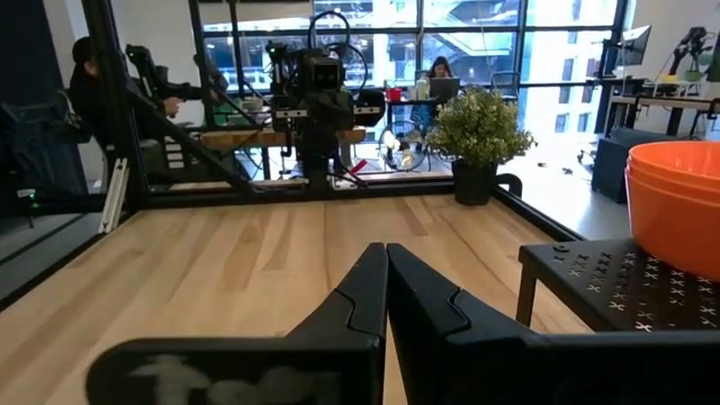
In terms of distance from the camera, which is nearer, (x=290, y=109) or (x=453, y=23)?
(x=290, y=109)

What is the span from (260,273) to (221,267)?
62mm

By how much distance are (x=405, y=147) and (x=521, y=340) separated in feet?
13.705

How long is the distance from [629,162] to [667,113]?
13.913 ft

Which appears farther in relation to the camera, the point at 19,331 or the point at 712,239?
the point at 19,331

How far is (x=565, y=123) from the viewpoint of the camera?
15.399 ft

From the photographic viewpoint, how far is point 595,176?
11.180ft

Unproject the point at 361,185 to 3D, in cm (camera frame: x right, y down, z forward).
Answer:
(0.7, -3.6, 78.3)

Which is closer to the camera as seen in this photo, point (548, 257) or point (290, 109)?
point (548, 257)

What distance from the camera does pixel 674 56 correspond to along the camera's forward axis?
10.997 ft

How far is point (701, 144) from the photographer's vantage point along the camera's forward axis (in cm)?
24.7

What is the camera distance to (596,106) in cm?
461.1

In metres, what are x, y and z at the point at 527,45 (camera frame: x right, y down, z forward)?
(2.086, -1.934, 4.483)

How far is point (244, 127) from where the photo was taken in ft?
5.767

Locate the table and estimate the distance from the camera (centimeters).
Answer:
(248, 253), 53.9 centimeters

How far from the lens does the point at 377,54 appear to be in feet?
14.628

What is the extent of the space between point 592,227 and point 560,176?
1.529 meters

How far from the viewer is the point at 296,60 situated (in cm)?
60.8
